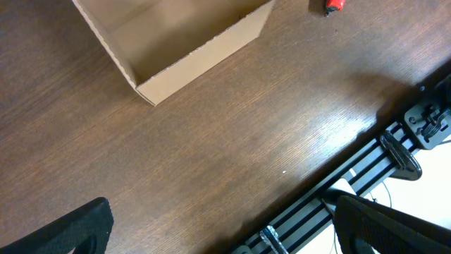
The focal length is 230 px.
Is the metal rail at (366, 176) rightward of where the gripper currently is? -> Yes.
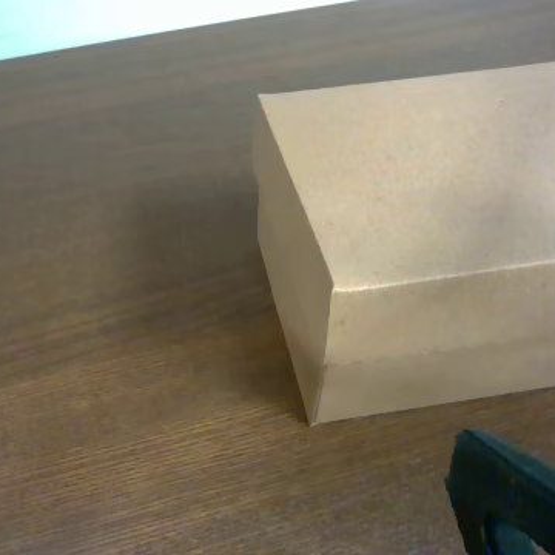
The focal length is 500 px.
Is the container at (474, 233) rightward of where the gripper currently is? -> Yes.
